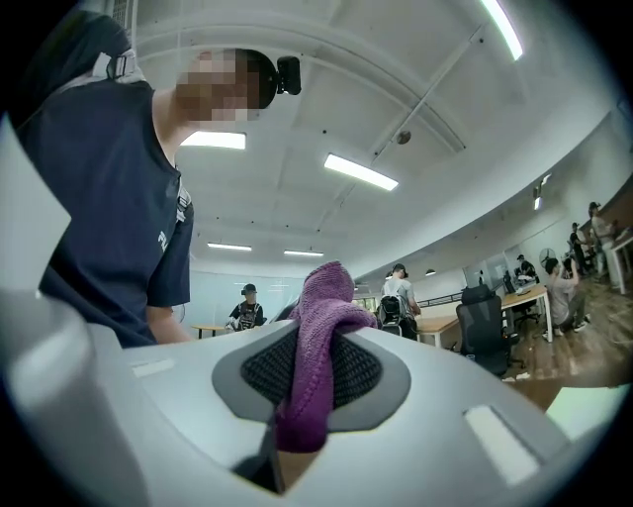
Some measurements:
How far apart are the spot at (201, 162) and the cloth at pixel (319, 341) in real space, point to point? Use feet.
12.4

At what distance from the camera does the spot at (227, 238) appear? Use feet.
16.2

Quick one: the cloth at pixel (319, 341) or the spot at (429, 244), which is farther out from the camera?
spot at (429, 244)

